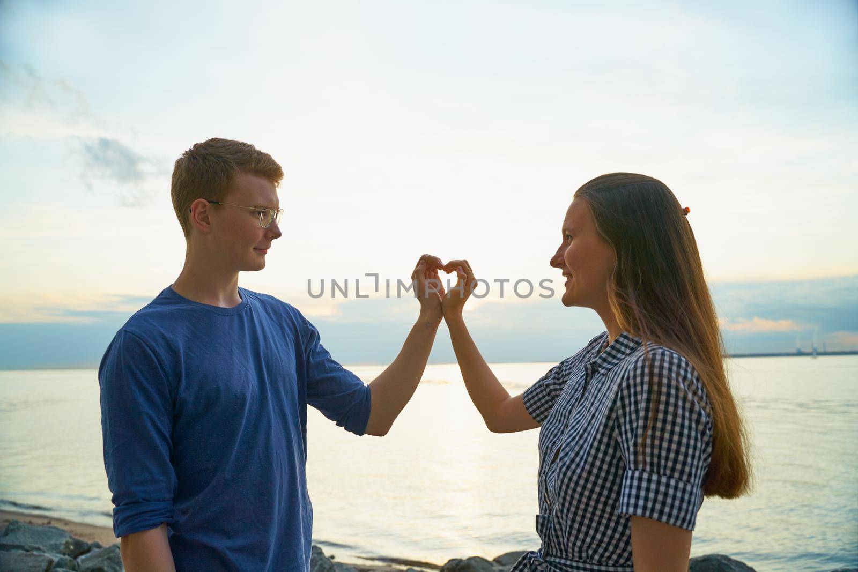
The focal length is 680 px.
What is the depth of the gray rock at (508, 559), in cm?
768.4
